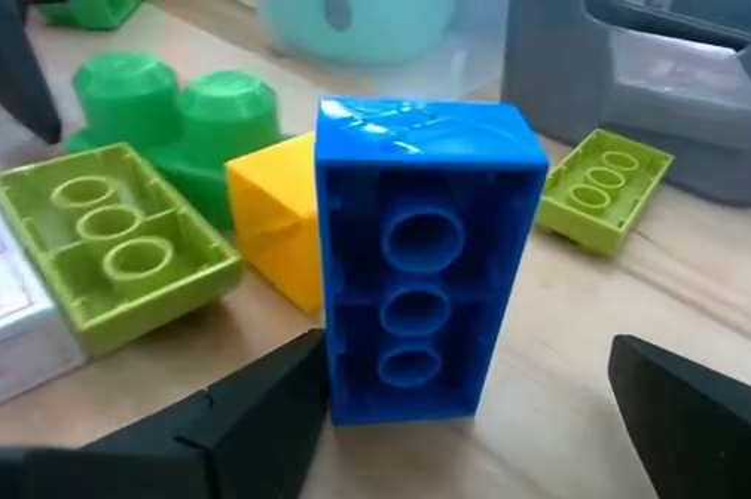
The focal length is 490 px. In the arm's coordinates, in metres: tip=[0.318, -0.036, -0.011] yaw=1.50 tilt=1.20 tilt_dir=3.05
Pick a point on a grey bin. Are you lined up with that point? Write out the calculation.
Grey bin: at (742, 110)
Where the gripper would land if lowered straight down: (474, 351)
Offset right in the image ~ 0.095 m
Offset up in the image ~ 0.090 m
Image right, in the arm's axes = (cos(yaw), sin(yaw)) = (cos(1.50), sin(1.50)) = (0.071, 0.997)
Image up, in the arm's axes = (-sin(yaw), cos(yaw)) = (-0.997, 0.071)
Move = offset right * image right + offset up * image up = 0.095 * (0.071, 0.997) + 0.090 * (-0.997, 0.071) = (-0.083, 0.101) m
Target = tip + move = (0.318, -0.036) + (-0.083, 0.101) = (0.235, 0.065) m
Length of the move = sqrt((-0.083)**2 + 0.101**2) = 0.131 m
Lined up (within 0.02 m)? 0.131 >= 0.02, so no
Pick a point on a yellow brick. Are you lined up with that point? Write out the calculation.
Yellow brick: at (272, 198)
Where the gripper would land if lowered straight down: (474, 351)
Offset right in the image ~ -0.048 m
Offset up in the image ~ 0.025 m
Image right, in the arm's axes = (cos(yaw), sin(yaw)) = (cos(1.50), sin(1.50)) = (0.071, 0.997)
Image up, in the arm's axes = (-sin(yaw), cos(yaw)) = (-0.997, 0.071)
Move = offset right * image right + offset up * image up = -0.048 * (0.071, 0.997) + 0.025 * (-0.997, 0.071) = (-0.028, -0.046) m
Target = tip + move = (0.318, -0.036) + (-0.028, -0.046) = (0.290, -0.082) m
Length of the move = sqrt((-0.028)**2 + (-0.046)**2) = 0.054 m
Lined up (within 0.02 m)? 0.054 >= 0.02, so no
